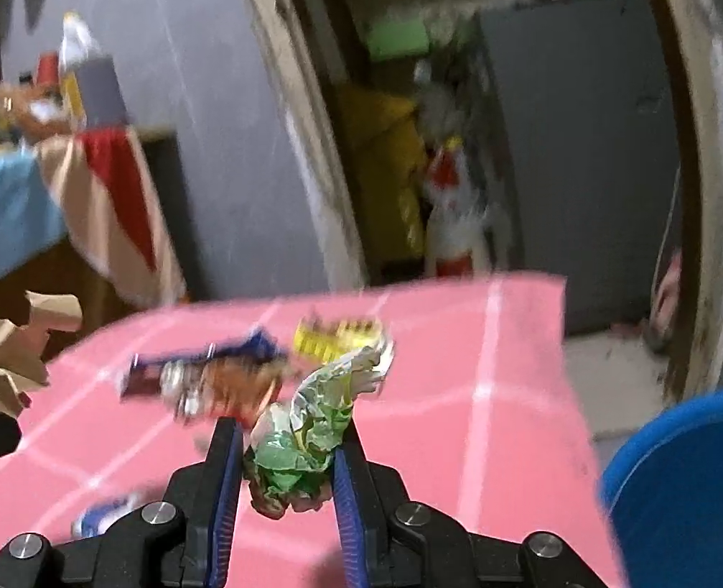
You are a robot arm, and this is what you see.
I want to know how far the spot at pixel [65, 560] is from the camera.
5.6 centimeters
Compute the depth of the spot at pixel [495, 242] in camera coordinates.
151.5 centimeters
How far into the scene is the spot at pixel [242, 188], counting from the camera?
72.5 centimeters
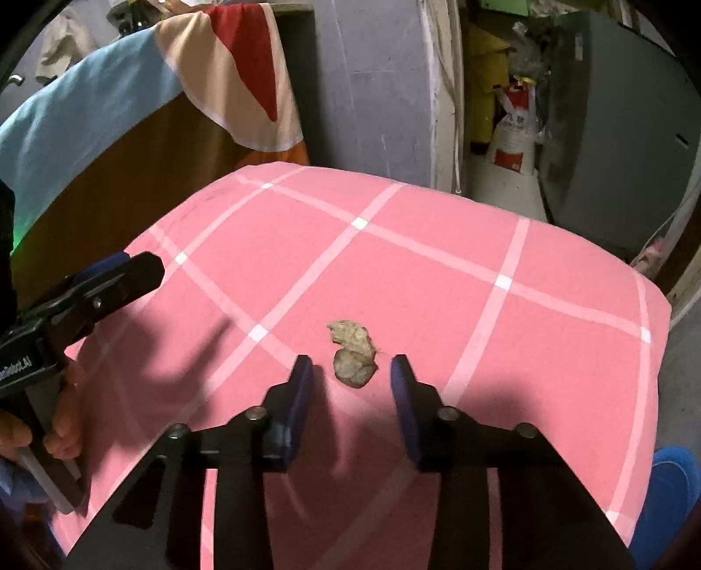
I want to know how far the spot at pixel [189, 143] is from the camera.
26.3 centimeters
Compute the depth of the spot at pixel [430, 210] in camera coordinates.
18.9 centimeters
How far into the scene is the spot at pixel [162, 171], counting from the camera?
25.1 centimeters
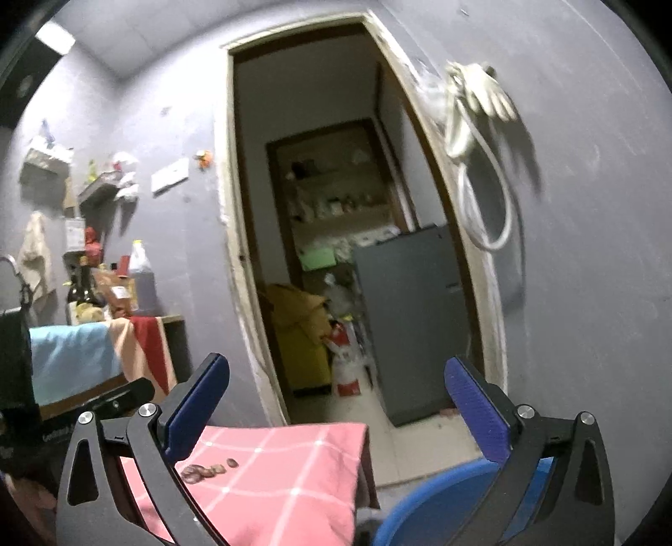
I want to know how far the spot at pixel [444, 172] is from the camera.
71.9 centimeters
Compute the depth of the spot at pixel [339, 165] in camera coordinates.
202.0 centimeters
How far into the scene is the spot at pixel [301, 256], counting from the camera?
190.0 centimeters
